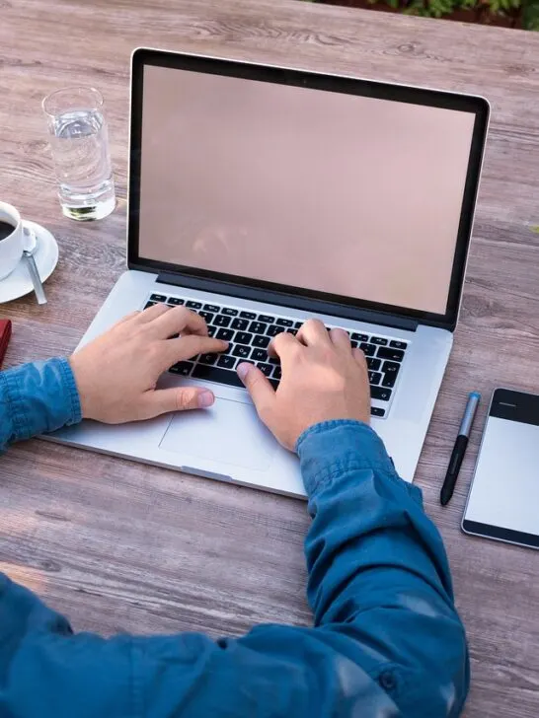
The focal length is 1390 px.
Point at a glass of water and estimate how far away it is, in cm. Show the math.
Location: (81, 152)
Opposite edges: (70, 88), (91, 218)
Apparent size = sqrt((91 - 70)^2 + (218 - 88)^2) = 132 px
Real size ≈ 15.2 cm
Distance from the camera = focal length * real size / apparent size = 1390 * 15.2 / 132 = 160.1 cm
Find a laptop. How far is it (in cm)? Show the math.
Location: (293, 246)
Opposite edges: (218, 478), (341, 76)
Apparent size = sqrt((341 - 218)^2 + (478 - 76)^2) = 420 px
Real size ≈ 43.1 cm
Distance from the camera = focal length * real size / apparent size = 1390 * 43.1 / 420 = 142.6 cm
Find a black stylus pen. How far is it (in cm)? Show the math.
Location: (459, 448)
Opposite edges: (442, 505), (476, 392)
Apparent size = sqrt((476 - 442)^2 + (505 - 392)^2) = 118 px
Real size ≈ 11.3 cm
Distance from the camera = focal length * real size / apparent size = 1390 * 11.3 / 118 = 133.1 cm
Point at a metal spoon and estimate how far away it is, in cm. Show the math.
Location: (33, 265)
Opposite edges: (27, 227), (40, 303)
Apparent size = sqrt((40 - 27)^2 + (303 - 227)^2) = 77 px
Real size ≈ 8.3 cm
Distance from the camera = focal length * real size / apparent size = 1390 * 8.3 / 77 = 149.8 cm
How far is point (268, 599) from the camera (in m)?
1.248
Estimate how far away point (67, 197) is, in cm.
161.1
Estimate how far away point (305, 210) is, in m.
1.442
